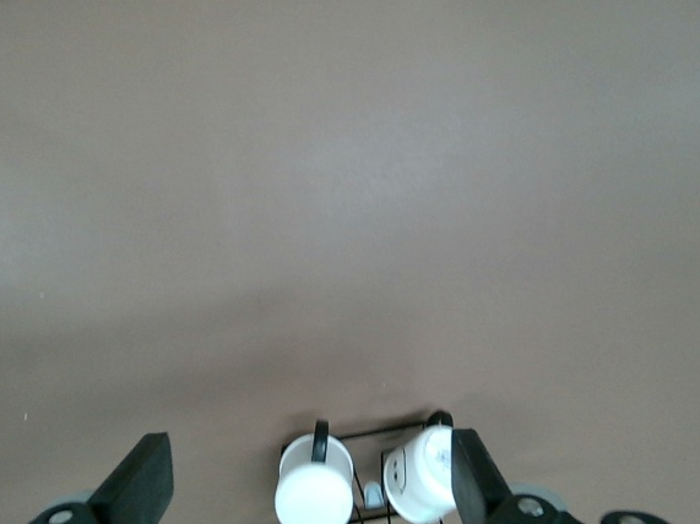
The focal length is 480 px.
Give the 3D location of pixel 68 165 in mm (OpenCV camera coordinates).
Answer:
(-357, -122, 592)

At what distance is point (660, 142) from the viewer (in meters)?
0.630

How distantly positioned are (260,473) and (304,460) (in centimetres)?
12.6

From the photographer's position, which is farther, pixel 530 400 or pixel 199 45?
pixel 530 400

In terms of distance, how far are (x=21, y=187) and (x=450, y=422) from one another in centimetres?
62.2

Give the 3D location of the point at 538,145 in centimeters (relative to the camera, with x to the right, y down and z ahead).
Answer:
(24.7, -15.3, 62.3)

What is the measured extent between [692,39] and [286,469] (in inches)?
29.48

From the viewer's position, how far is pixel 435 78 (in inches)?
23.94

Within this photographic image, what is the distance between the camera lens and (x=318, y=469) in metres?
0.515

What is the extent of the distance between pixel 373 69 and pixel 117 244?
0.397 meters

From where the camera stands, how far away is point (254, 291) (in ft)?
2.029

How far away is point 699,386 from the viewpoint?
2.175 ft

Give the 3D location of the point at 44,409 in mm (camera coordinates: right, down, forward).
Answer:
(-404, 196, 616)

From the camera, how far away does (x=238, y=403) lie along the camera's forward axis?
630 mm

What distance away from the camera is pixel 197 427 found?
0.630 m

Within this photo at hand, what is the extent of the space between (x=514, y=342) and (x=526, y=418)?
110mm

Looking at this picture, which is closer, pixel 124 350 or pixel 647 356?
pixel 124 350

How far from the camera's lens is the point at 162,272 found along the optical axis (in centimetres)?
61.0

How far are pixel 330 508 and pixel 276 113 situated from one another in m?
0.472

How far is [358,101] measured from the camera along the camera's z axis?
60.6 cm

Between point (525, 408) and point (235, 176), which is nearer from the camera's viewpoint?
point (235, 176)
